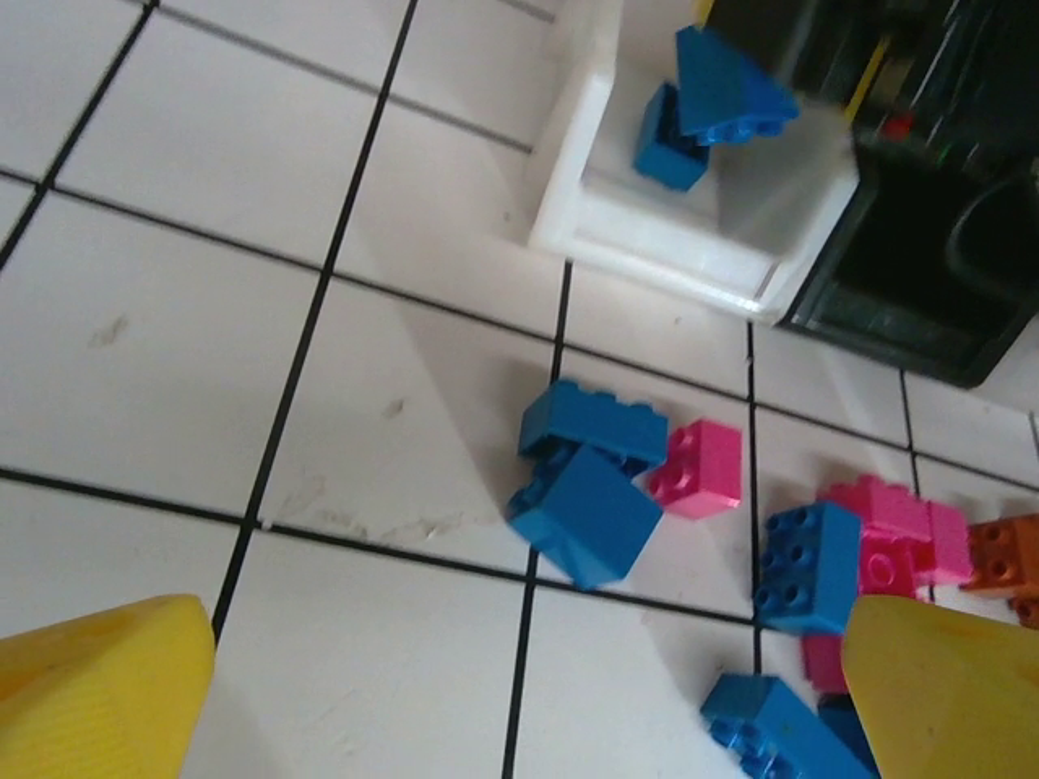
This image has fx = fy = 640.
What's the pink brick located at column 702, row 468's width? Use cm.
approximately 3.1 cm
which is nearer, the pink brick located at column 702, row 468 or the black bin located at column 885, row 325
the pink brick
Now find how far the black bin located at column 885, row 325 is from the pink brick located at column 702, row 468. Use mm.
approximately 129 mm
